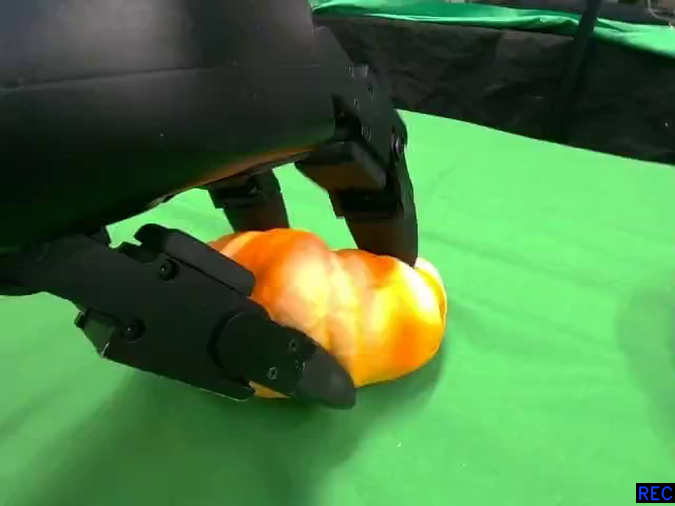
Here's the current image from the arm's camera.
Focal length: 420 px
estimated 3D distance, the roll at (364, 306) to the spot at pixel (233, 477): 66 mm.
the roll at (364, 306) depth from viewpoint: 136 mm.
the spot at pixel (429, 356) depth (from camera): 150 mm.
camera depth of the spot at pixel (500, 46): 730 mm.
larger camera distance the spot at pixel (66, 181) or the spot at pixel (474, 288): The spot at pixel (474, 288).
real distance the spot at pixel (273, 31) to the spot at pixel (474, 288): 171 mm.
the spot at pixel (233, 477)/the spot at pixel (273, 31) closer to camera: The spot at pixel (273, 31).
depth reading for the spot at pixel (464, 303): 204 mm.
